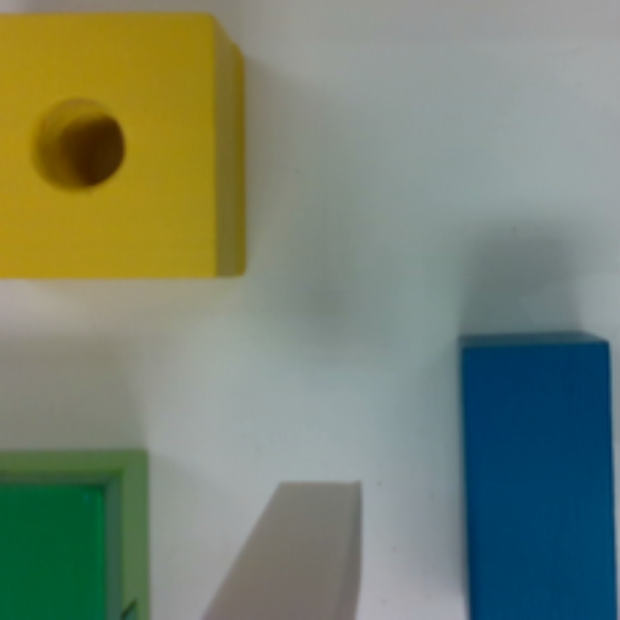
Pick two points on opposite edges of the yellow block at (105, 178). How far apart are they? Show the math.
Actual size: about 4.8 cm
Opposite edges: (105, 15), (105, 277)
Size in pixels = 277 - 15 = 262 px
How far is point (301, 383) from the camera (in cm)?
18.8
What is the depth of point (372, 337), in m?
0.19
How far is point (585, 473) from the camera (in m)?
0.16
